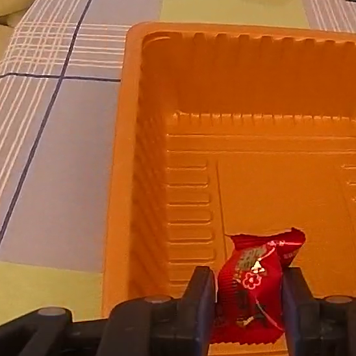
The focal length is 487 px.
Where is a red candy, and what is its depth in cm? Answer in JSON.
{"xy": [257, 287], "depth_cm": 14.3}
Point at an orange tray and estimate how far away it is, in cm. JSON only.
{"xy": [134, 165], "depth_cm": 24.4}
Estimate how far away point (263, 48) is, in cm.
34.5
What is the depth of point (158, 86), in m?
0.337
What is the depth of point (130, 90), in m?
0.281
